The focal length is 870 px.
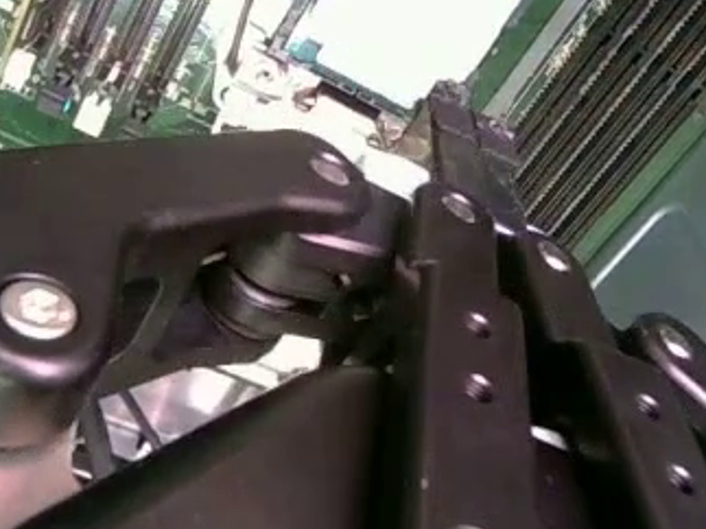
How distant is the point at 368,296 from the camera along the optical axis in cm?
11.3

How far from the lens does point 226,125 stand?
23.6cm

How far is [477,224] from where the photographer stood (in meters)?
0.117

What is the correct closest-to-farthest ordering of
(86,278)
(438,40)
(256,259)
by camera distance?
(86,278) → (256,259) → (438,40)

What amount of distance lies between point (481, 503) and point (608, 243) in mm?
201

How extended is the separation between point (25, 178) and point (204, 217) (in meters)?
0.019

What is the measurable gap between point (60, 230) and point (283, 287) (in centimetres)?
3.4

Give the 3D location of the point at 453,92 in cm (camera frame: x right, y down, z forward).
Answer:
(2.0, -3.3, 16.7)

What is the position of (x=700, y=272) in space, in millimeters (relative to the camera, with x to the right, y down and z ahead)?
(89, 2, 220)

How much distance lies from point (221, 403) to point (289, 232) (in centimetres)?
22.9

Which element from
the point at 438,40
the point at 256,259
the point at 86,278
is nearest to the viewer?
the point at 86,278

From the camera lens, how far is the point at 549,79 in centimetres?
22.7

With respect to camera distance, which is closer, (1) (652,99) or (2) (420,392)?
(2) (420,392)

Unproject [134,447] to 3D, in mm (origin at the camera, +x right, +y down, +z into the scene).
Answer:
(-80, 67, 325)

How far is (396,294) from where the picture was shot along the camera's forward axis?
10.2 cm

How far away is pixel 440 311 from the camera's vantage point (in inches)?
3.63

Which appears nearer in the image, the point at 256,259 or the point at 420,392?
the point at 420,392

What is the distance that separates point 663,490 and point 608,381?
0.016 metres

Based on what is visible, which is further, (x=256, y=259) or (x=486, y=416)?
(x=256, y=259)

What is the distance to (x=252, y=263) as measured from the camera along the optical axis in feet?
0.350

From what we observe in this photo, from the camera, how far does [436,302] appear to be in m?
0.094

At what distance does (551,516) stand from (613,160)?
0.175 m

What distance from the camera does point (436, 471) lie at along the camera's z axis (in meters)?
0.070
